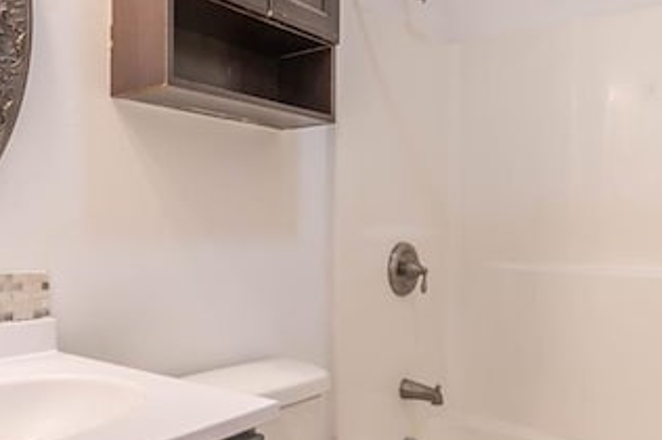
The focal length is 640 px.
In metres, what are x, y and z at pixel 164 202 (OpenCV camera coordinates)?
(-0.36, -0.04, 1.34)

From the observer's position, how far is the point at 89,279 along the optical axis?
47.1 inches

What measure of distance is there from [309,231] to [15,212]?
32.6 inches

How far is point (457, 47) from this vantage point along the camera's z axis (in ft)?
7.84

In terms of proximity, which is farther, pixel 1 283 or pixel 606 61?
pixel 606 61

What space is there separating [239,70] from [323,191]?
1.46ft

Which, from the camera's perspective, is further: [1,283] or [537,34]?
[537,34]

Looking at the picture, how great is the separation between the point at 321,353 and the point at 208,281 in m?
0.48

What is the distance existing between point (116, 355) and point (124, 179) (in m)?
0.35

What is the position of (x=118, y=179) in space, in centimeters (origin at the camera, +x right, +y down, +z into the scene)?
(-42, -8, 125)

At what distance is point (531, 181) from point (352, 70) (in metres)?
0.78

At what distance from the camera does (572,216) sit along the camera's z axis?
7.10 feet

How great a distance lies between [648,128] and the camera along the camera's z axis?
205cm

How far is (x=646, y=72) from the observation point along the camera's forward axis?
205 centimetres

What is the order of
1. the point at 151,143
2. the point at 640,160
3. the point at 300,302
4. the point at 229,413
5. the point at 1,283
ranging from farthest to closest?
the point at 640,160
the point at 300,302
the point at 151,143
the point at 1,283
the point at 229,413

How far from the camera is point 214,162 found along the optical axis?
1464 millimetres

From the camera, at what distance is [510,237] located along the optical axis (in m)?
2.28

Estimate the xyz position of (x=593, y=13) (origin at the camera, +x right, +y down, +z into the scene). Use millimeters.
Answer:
(863, -683, 2157)

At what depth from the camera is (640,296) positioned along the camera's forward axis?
204 centimetres

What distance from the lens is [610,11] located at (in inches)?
83.9

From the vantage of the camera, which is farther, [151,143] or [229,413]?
[151,143]

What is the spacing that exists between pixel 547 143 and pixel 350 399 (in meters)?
1.09

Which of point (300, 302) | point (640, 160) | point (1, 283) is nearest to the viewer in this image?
point (1, 283)
